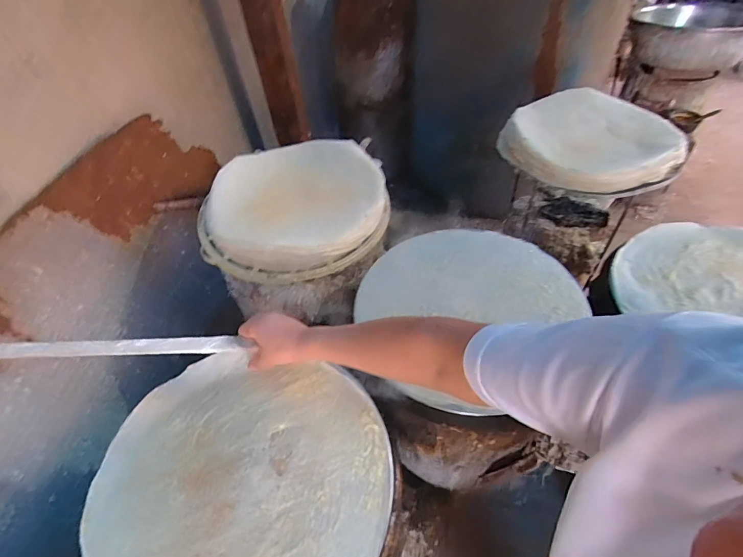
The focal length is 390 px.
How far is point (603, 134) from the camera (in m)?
0.885
